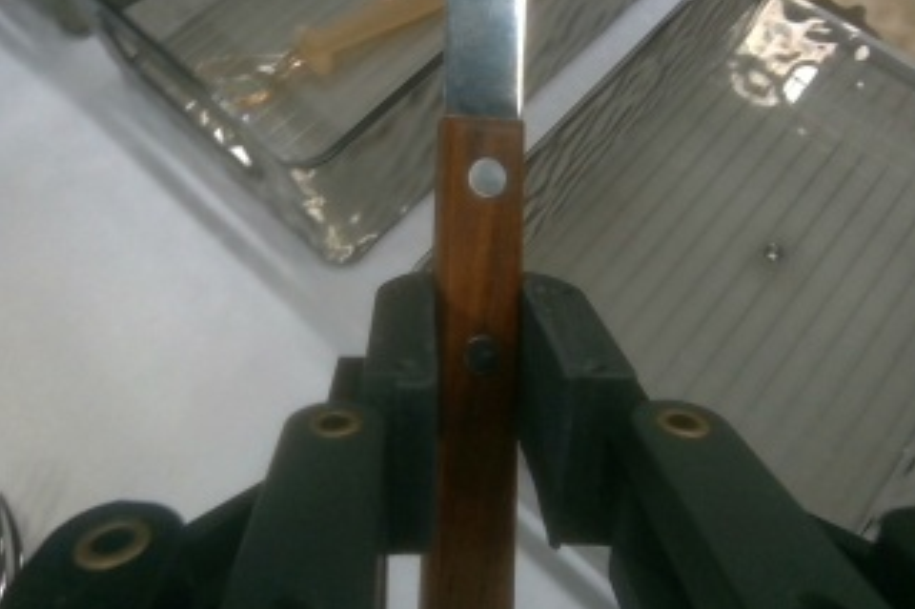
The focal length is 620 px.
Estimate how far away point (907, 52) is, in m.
0.28
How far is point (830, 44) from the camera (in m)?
0.29
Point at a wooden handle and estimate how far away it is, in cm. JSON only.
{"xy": [413, 1], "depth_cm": 28.0}
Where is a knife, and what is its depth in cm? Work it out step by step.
Position in the image: (481, 144)
Edges: (435, 279), (518, 281)
Span in the image = sqrt((518 - 435)^2 + (281 - 279)^2) = 83 px
True span ≈ 1.1 cm
Distance from the camera = focal length * true span / span in the image = 620 * 1.1 / 83 = 8.2 cm
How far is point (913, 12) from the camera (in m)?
0.27
